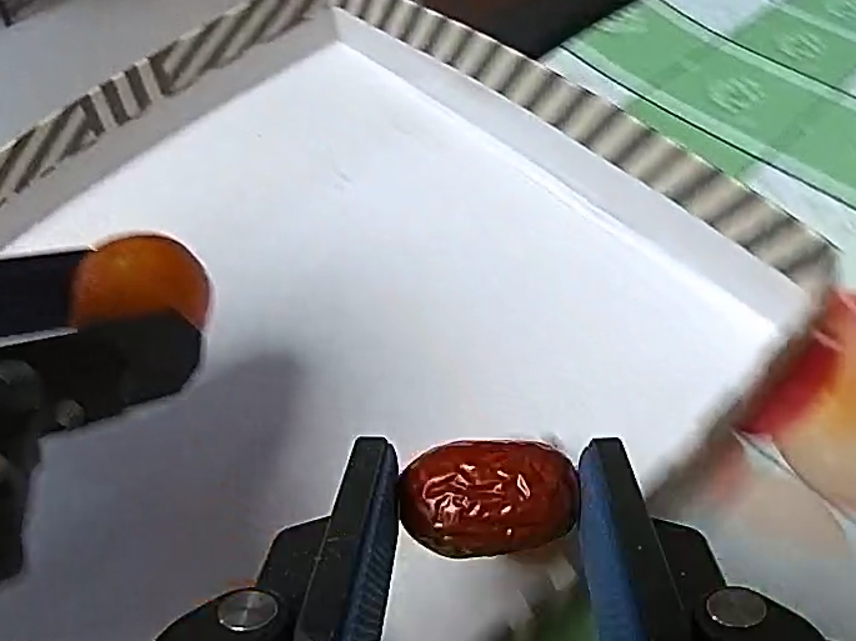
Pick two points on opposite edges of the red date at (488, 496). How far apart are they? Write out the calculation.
True span ≈ 1.8 cm
Edges: (486, 441), (492, 558)
Span in the image = √((492 - 486)² + (558 - 441)²) = 117 px
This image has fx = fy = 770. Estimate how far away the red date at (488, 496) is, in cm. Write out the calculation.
Distance from the camera = focal length · true span / span in the image = 770 · 1.8 / 117 = 11.8 cm
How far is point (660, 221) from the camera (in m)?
0.216
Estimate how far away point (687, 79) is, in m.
0.293
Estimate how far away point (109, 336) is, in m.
0.134
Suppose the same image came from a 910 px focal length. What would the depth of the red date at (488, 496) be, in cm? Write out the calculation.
Distance from the camera = focal length · true span / span in the image = 910 · 1.8 / 117 = 14.0 cm
